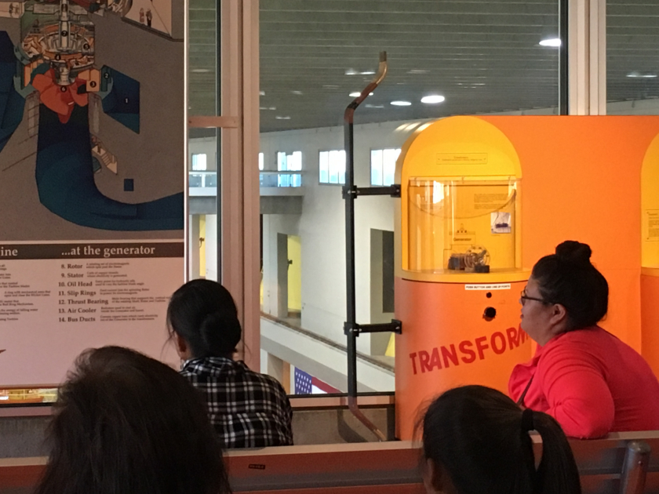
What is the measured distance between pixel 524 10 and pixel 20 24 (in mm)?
2592

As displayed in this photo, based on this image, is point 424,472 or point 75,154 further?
point 75,154

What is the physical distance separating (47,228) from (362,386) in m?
1.81

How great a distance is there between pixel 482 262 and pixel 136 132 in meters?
1.70

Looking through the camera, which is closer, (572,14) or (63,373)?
(63,373)

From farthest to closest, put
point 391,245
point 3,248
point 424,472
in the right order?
point 391,245 > point 3,248 > point 424,472

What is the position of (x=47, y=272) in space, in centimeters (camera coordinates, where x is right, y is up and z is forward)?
(-124, -11, 405)

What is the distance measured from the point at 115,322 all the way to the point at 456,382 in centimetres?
151

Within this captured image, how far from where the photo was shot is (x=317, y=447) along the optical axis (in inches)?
86.1

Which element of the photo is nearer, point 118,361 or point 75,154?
point 118,361

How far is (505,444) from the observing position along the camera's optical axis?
1.47m

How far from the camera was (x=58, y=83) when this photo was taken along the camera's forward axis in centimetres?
404

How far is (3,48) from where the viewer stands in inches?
157

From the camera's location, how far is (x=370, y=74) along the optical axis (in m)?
4.86

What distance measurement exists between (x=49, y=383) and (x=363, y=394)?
5.28 ft

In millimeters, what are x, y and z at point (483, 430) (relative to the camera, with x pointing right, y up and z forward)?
(233, -278, 1477)

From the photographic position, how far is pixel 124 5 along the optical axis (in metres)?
4.07

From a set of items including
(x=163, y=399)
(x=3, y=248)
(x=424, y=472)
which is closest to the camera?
(x=163, y=399)

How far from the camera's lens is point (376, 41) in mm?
4842

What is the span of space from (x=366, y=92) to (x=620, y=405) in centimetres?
217

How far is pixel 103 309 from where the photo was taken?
409 centimetres

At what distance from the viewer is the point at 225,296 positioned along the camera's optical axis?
2360mm

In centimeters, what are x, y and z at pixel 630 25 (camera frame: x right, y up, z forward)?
(159, 118, 505)
